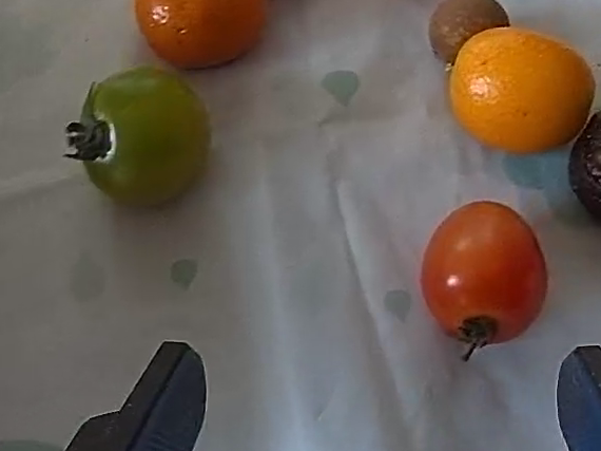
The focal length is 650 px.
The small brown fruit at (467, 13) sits nineteen centimetres from the camera.
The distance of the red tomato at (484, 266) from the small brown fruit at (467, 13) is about nine centimetres.
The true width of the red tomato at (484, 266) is three centimetres.
